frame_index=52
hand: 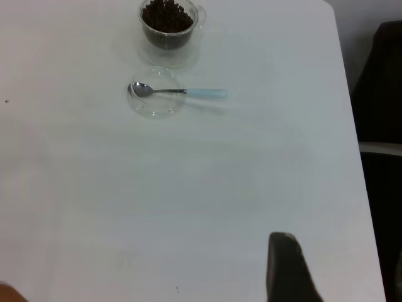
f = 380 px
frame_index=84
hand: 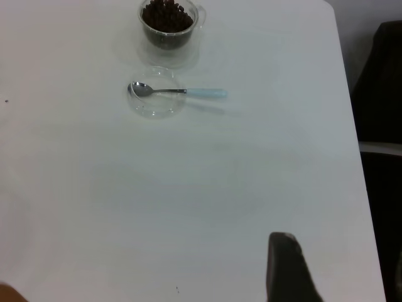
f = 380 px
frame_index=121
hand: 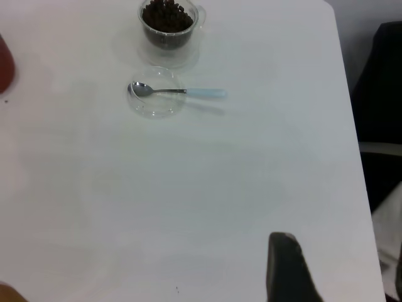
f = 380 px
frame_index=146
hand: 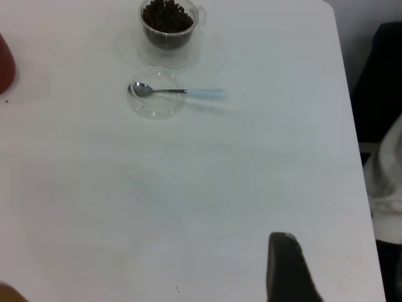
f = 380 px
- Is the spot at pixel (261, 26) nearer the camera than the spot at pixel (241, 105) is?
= no
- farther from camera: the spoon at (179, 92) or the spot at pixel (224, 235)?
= spoon at (179, 92)
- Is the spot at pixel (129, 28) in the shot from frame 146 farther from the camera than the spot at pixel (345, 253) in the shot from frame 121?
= yes
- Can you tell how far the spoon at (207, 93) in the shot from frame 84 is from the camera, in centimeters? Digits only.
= 58.4
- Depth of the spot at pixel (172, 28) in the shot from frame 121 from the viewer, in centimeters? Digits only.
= 55.7
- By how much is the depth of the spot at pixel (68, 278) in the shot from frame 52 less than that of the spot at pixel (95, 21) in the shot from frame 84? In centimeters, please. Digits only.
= 21.0
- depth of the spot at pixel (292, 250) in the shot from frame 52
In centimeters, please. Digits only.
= 11.1
